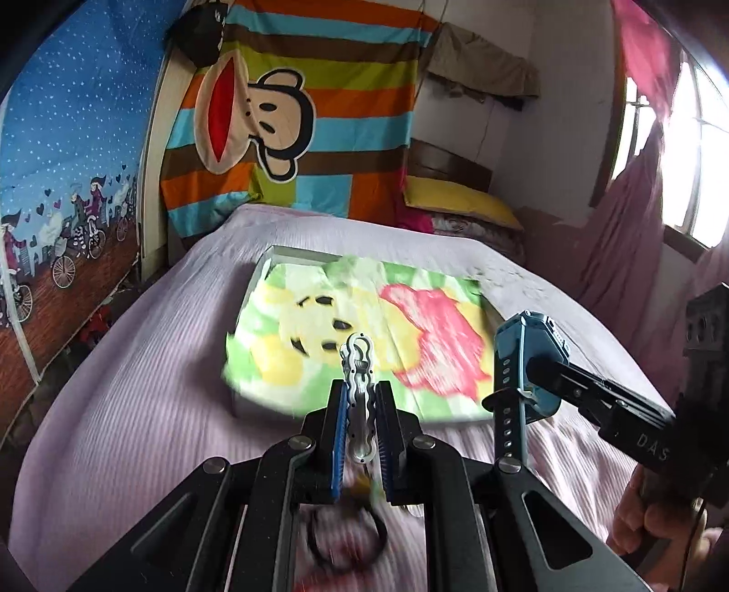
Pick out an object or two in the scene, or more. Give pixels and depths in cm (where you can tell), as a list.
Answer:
- black hair tie [346, 542]
- multitool [360, 378]: 12.0 cm
- bed [137, 410]: 14.3 cm
- shallow box [255, 292]: 29.0 cm

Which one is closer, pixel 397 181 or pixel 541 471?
pixel 541 471

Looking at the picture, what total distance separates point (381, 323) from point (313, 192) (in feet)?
4.036

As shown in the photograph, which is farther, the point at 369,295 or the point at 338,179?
the point at 338,179

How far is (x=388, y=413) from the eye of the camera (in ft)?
0.315

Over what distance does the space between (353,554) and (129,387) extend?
19.7 cm

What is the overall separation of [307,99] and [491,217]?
116.8 centimetres

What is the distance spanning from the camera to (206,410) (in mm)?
171

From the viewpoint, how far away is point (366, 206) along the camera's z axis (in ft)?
4.538

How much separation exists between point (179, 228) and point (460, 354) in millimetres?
1338

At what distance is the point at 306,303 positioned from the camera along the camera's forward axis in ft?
1.075

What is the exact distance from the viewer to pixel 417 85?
1285 mm

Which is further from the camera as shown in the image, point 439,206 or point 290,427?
point 439,206

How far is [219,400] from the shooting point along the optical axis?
183 mm

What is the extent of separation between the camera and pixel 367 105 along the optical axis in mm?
1241

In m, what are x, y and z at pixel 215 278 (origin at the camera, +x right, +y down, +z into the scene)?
(-0.176, -0.048, 0.307)

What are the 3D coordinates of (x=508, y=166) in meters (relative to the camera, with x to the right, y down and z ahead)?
(1.000, -1.019, 1.502)

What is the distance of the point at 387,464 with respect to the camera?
75 millimetres
